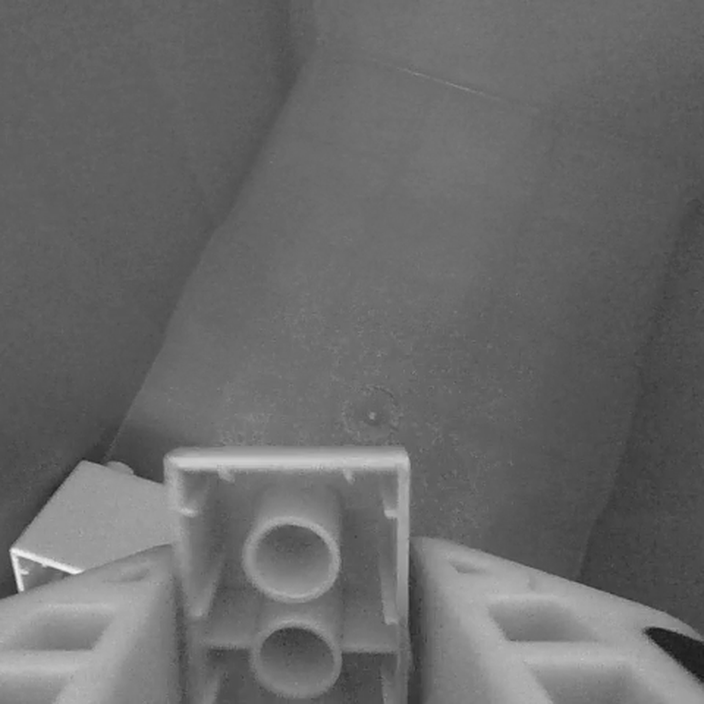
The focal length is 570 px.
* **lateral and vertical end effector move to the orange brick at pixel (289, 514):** Left 0 cm, then up 2 cm
